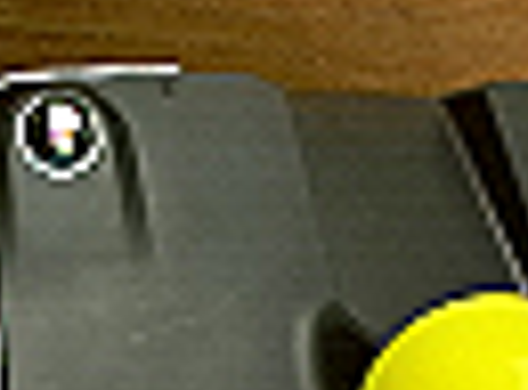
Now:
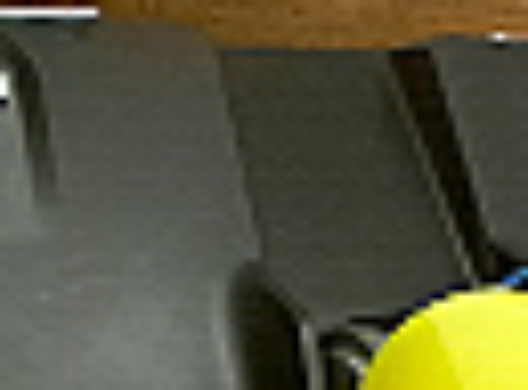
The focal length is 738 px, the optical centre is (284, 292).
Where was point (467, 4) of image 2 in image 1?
[519, 45]
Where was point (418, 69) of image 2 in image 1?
[475, 113]
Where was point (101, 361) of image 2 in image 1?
out of view
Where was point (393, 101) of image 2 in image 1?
[453, 144]
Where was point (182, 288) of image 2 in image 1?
[267, 327]
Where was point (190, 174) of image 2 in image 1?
[270, 219]
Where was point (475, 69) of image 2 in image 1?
out of view
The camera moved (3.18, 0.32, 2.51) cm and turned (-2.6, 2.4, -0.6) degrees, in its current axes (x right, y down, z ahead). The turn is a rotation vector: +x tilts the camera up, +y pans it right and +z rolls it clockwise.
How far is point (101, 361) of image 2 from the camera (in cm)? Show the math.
Match in image 1: out of view, so can't triangulate
Depth by eye ~ 42.8 cm
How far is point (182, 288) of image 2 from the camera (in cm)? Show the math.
Match in image 1: (267, 327)
Lens distortion: small
Corrected for the turn = (267, 327) rotated by (2.6, -2.4, 0.6) degrees = (236, 293)
Shift in x = 236 - 182 = 54 px
Pixels from centre = 236 - 284 = -48 px
Depth = (focal length * move right - pixels from centre * move ahead) / shift = (738 * 3.18 - (-48) * 2.51) / 54 = (2346.84 - (-120.48)) / 54 = 2467.32 / 54 = 45.7 cm
